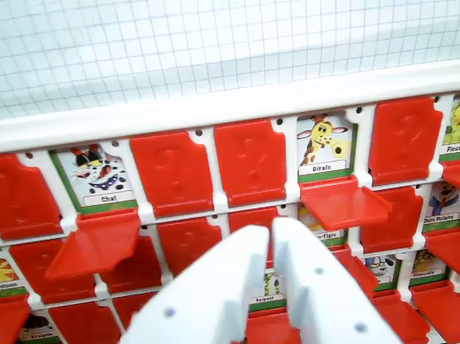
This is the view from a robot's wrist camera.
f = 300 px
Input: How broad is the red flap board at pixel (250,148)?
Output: Somewhere near 0.027 m.
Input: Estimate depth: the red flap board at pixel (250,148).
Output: I'd estimate 0.117 m.
